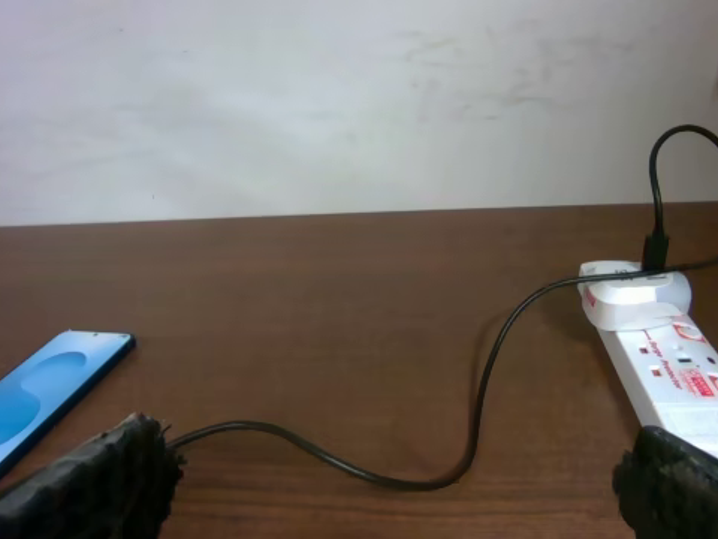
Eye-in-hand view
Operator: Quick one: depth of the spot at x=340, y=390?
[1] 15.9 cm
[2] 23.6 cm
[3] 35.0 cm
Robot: [3]
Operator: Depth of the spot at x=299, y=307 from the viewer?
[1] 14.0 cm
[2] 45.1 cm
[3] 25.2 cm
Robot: [2]
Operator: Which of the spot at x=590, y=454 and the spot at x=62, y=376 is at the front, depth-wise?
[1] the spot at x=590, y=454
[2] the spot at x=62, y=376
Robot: [1]
